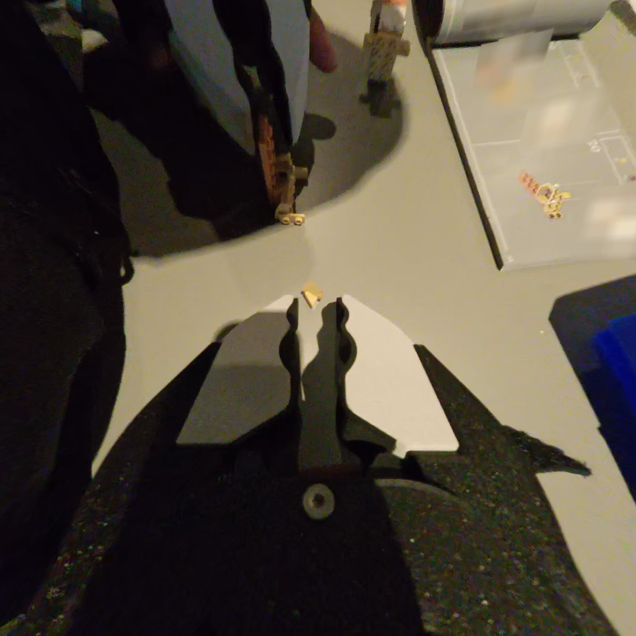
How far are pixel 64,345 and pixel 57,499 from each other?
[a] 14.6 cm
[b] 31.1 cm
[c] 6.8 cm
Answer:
c
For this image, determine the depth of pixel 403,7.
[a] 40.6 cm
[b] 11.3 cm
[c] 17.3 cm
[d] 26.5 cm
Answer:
c
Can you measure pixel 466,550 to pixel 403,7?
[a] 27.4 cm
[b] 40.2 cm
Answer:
a
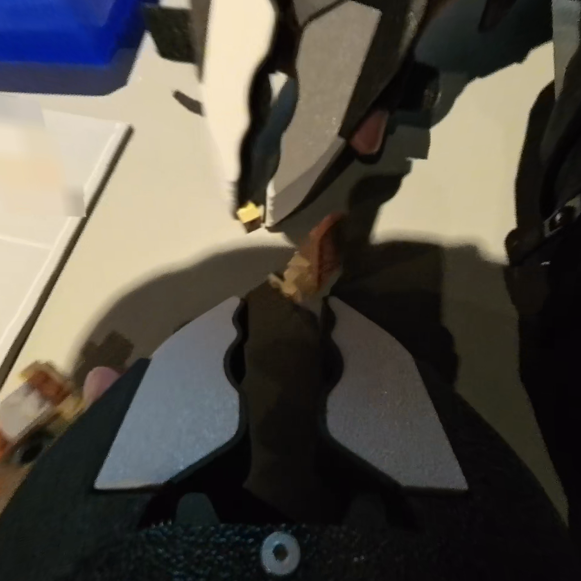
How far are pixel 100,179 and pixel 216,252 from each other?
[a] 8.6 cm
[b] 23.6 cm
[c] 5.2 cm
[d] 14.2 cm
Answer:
a
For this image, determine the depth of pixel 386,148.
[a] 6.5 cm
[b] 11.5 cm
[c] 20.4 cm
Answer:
c
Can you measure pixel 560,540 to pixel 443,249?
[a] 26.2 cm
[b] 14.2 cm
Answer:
b
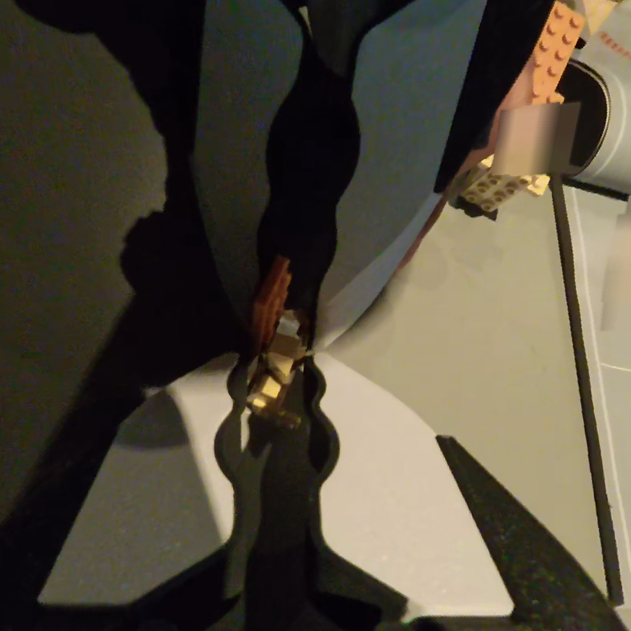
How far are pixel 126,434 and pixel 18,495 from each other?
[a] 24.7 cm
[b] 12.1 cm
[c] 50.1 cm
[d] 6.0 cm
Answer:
d
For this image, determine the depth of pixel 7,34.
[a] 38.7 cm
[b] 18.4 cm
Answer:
b
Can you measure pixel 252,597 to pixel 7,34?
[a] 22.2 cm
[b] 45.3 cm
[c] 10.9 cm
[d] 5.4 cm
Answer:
a
